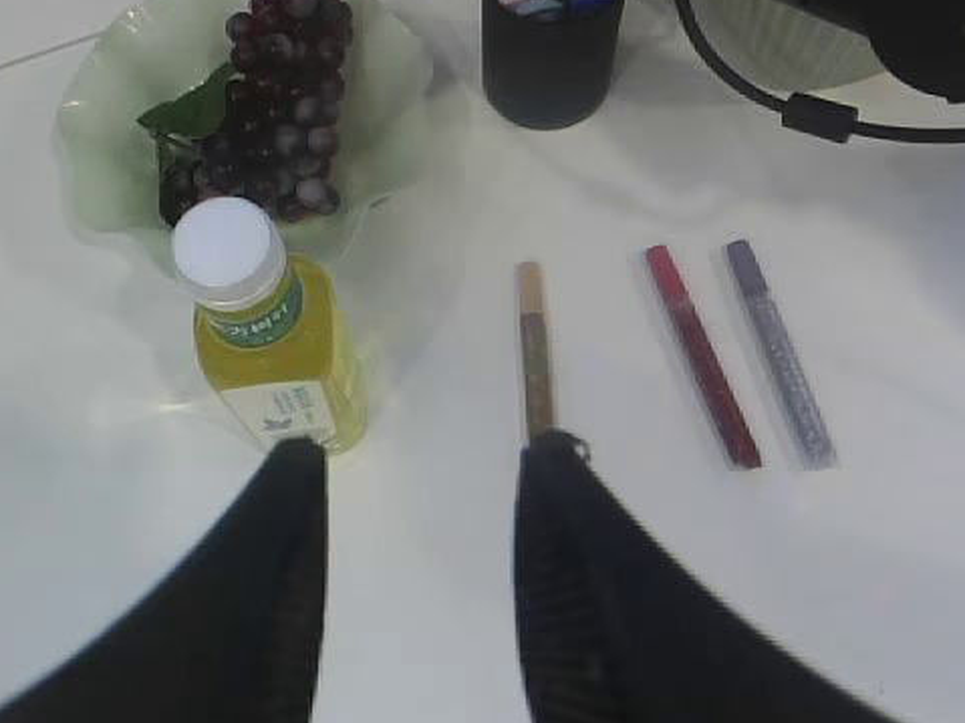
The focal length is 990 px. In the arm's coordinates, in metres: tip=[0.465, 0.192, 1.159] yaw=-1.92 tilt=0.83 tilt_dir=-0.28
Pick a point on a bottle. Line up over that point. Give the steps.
Bottle: pixel (272, 347)
Spot straight below the gripper: (470, 681)
Gap right in the picture ≈ -0.076 m
Gap up in the picture ≈ 0.117 m
Picture right, in the arm's axes = (cos(yaw), sin(yaw)) = (cos(-1.92), sin(-1.92)) = (-0.342, -0.940)
Picture up, in the arm's axes = (-sin(yaw), cos(yaw)) = (0.940, -0.342)
Move = gap right × picture right + gap up × picture up = -0.076 × (-0.342, -0.940) + 0.117 × (0.940, -0.342) = (0.136, 0.031) m
New position = tip + move = (0.465, 0.192) + (0.136, 0.031) = (0.601, 0.223) m
Length of the move = √(0.136² + 0.031²) = 0.139 m
Lined up before moving (within 0.02 m)? 0.139 ≥ 0.02, so no
